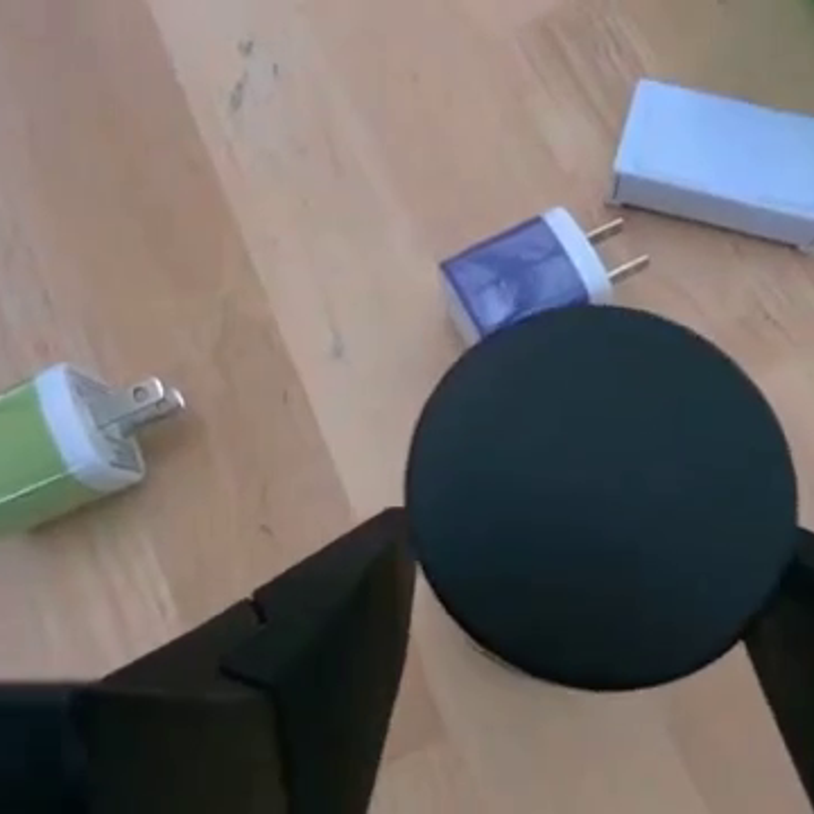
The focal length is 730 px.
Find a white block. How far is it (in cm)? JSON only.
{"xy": [729, 161], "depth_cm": 20.0}
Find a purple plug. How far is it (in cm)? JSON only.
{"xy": [523, 276], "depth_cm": 17.4}
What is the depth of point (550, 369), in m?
0.090
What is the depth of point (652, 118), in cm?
20.5
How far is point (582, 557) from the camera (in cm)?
8.3
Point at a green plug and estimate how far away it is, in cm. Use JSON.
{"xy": [23, 444], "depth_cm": 15.9}
